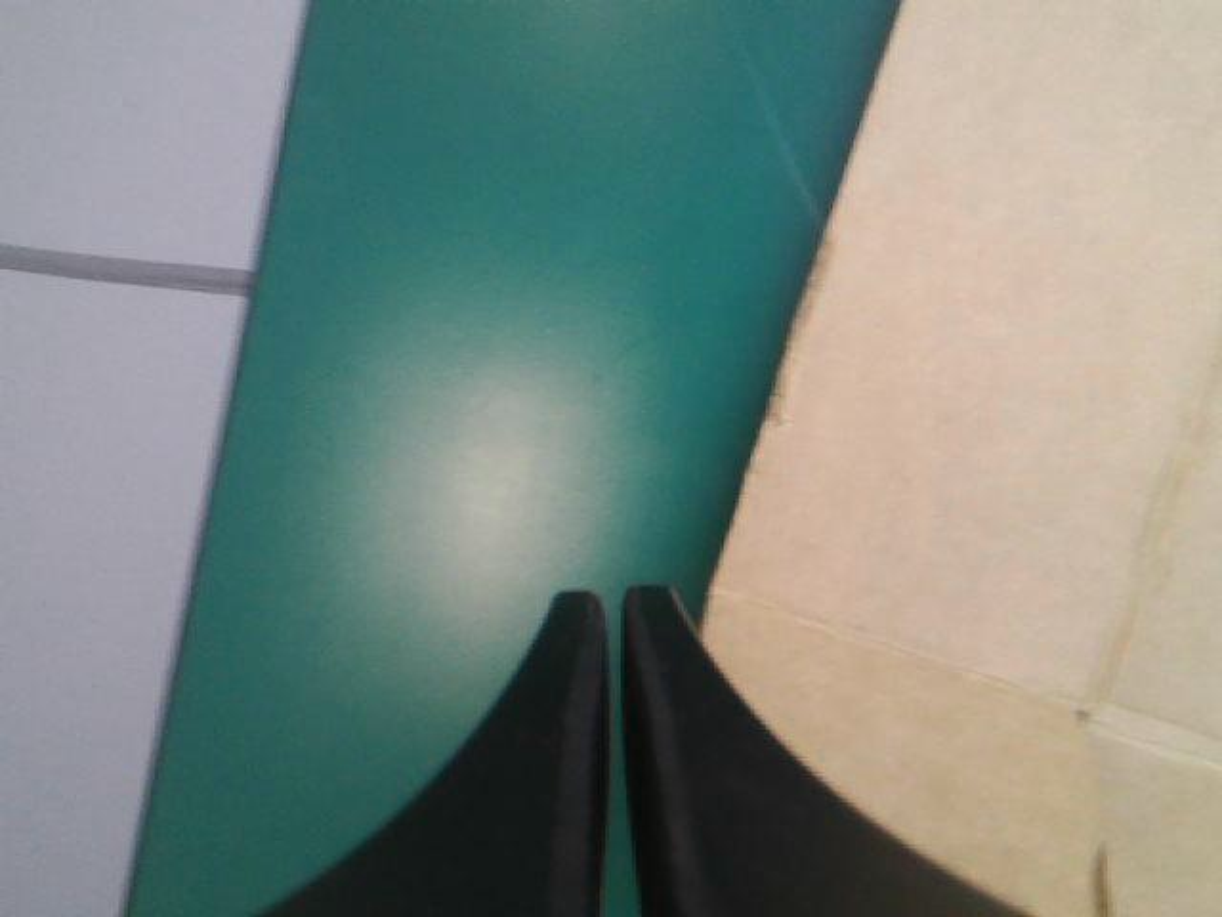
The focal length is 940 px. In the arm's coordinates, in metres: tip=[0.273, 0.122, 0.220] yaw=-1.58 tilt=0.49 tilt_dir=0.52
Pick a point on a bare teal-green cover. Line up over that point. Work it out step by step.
Bare teal-green cover: at (476, 383)
Spot straight below the gripper: (742, 551)
Offset right in the image ≈ -0.075 m
Offset up in the image ≈ 0.048 m
Image right, in the arm's axes = (cos(yaw), sin(yaw)) = (cos(-1.58), sin(-1.58)) = (-0.009, -1.000)
Image up, in the arm's axes = (-sin(yaw), cos(yaw)) = (1.000, -0.009)
Move = offset right × image right + offset up × image up = -0.075 × (-0.009, -1.000) + 0.048 × (1.000, -0.009) = (0.049, 0.075) m
Target = tip + move = (0.273, 0.122) + (0.049, 0.075) = (0.322, 0.197) m
Distance to move = √(0.049² + 0.075²) = 0.090 m
Already lined up (within 0.02 m)? 0.090 ≥ 0.02, so no
